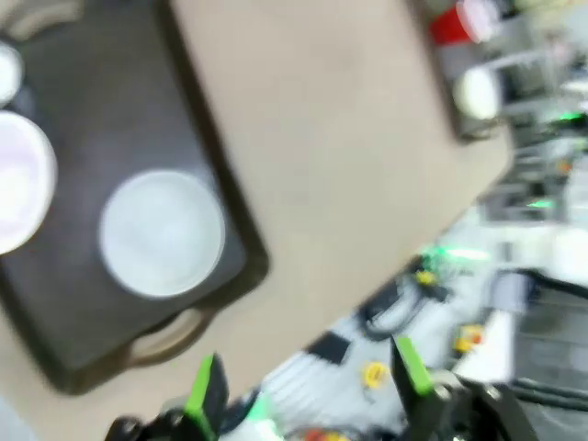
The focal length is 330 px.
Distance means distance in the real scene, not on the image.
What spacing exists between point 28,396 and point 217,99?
39.3cm

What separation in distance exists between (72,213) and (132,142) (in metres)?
0.095

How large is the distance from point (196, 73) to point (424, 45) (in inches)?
18.48

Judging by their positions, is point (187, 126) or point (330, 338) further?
point (330, 338)

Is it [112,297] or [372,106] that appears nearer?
[112,297]

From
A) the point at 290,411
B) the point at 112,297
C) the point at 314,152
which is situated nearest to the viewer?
the point at 112,297

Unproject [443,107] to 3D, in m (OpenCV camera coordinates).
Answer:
(0.313, -0.240, 0.588)

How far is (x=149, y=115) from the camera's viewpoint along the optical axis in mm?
315

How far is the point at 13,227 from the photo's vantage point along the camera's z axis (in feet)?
0.750

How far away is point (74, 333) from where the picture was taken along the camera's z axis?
28.3 cm

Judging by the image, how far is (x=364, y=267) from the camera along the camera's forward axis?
1.626 ft

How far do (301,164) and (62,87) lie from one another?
29.9 centimetres

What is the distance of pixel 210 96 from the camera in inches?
13.70

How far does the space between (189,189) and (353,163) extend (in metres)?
0.239

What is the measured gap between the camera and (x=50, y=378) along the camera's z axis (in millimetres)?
257

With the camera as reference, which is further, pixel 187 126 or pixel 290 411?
pixel 290 411

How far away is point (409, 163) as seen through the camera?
538 millimetres

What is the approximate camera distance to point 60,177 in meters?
0.269

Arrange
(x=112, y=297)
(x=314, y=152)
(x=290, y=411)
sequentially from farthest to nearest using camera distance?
1. (x=290, y=411)
2. (x=314, y=152)
3. (x=112, y=297)

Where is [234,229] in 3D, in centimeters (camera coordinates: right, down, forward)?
(-6.0, 0.2, 38.1)

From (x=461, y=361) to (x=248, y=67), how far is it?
1157 mm

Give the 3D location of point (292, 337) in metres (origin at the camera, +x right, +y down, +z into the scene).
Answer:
(0.008, 0.150, 0.439)

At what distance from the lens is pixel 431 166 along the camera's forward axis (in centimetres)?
57.2
